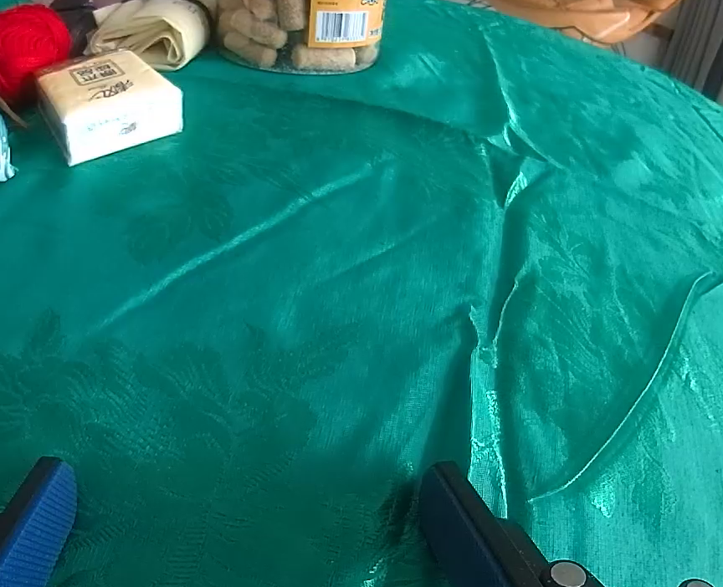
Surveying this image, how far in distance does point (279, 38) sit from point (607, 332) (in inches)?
8.55

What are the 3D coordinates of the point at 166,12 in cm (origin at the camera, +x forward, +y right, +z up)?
(23.6, -9.6, 15.5)

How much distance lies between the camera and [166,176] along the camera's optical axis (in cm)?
18.7

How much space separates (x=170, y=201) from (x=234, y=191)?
2.4 cm

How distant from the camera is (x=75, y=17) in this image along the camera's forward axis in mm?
238

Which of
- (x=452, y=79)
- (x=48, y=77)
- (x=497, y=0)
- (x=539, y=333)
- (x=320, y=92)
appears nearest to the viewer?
(x=539, y=333)

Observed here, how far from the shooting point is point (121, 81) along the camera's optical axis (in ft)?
0.64

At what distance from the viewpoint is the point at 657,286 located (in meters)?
0.20

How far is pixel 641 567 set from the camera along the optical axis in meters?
0.11

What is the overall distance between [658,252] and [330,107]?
6.79 inches

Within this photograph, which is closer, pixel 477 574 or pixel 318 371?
pixel 477 574

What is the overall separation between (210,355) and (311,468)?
42 mm

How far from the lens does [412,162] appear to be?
220 mm

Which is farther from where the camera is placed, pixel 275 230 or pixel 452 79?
pixel 452 79

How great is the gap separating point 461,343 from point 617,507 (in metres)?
0.07

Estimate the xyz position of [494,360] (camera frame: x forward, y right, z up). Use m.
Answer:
(0.150, 0.040, -0.019)

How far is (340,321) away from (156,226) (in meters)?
0.07

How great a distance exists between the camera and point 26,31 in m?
0.20

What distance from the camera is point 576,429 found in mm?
138

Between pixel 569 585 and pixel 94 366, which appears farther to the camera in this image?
pixel 94 366

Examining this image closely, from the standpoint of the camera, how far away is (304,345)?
0.14 metres

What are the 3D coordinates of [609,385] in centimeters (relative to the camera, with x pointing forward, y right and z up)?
(15.2, 8.2, -2.7)

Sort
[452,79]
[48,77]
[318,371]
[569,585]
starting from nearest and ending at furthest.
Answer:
[569,585]
[318,371]
[48,77]
[452,79]
